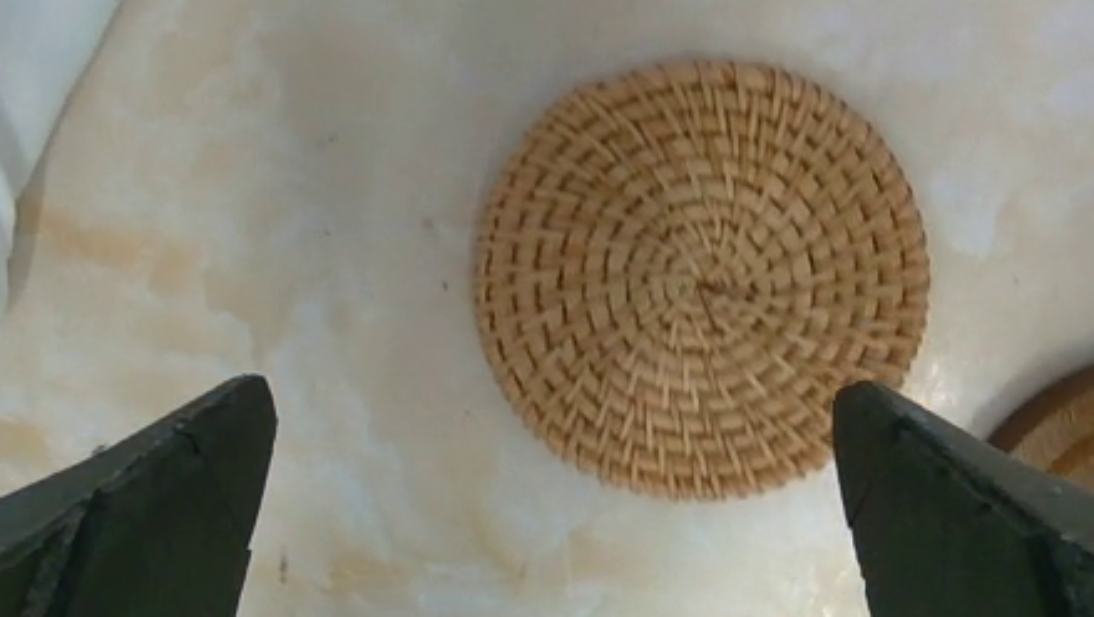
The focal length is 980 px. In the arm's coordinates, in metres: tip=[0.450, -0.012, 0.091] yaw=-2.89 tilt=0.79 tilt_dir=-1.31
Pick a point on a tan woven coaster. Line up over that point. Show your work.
Tan woven coaster: at (702, 250)
Going straight down, the gripper lands at: (560, 347)
Offset right in the picture ≈ 0.030 m
Offset up in the picture ≈ 0.021 m
Picture right, in the arm's axes = (cos(yaw), sin(yaw)) = (cos(-2.89), sin(-2.89)) = (-0.969, -0.249)
Picture up, in the arm's axes = (-sin(yaw), cos(yaw)) = (0.249, -0.969)
Move = offset right × picture right + offset up × picture up = 0.030 × (-0.969, -0.249) + 0.021 × (0.249, -0.969) = (-0.024, -0.028) m
New position = tip + move = (0.450, -0.012) + (-0.024, -0.028) = (0.426, -0.040) m
Distance to move = √((-0.024)² + (-0.028)²) = 0.037 m
Lined up before moving (within 0.02 m)? 0.037 ≥ 0.02, so no
